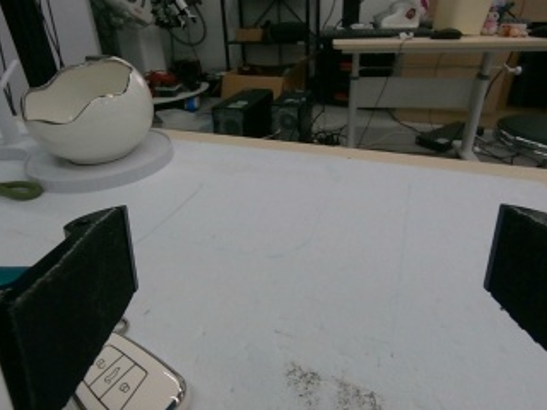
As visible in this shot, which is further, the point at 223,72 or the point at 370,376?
the point at 223,72

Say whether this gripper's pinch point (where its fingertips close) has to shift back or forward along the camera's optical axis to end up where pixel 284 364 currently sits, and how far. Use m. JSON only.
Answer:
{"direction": "forward", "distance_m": 0.087}

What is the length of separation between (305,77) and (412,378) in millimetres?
2827

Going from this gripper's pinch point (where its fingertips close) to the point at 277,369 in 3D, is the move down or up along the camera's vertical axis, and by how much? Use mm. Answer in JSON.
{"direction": "down", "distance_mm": 81}

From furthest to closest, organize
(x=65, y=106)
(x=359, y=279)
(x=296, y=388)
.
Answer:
1. (x=65, y=106)
2. (x=359, y=279)
3. (x=296, y=388)

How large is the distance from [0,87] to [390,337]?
0.527m

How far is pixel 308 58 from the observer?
273.1 cm

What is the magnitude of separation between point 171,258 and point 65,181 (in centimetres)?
18.0

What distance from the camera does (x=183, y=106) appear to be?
9.406ft

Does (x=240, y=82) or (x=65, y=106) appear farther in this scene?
(x=240, y=82)

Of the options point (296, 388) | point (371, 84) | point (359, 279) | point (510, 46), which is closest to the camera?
point (296, 388)

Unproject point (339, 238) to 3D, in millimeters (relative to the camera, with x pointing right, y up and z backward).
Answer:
(52, -26, -294)

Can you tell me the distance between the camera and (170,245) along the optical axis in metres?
0.296

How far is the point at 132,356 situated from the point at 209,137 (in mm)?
420

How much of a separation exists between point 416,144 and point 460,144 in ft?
0.844

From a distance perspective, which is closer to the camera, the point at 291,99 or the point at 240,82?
the point at 291,99

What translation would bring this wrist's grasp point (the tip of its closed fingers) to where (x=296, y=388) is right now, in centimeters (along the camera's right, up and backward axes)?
(0.4, -8.6, -7.4)

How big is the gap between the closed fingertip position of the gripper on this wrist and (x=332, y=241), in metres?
0.185

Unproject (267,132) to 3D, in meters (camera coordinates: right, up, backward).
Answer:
(-0.032, 0.380, -1.944)

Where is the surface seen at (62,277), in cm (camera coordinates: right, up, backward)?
(-3.7, -1.3, -6.5)

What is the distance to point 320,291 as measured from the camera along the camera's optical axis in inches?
9.68

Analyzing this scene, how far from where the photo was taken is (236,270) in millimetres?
266

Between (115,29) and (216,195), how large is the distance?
2669 mm

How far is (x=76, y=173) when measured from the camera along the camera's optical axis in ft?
1.284

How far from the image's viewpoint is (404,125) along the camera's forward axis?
2.388 m

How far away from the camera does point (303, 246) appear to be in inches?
11.33

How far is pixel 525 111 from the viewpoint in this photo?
217.9 centimetres
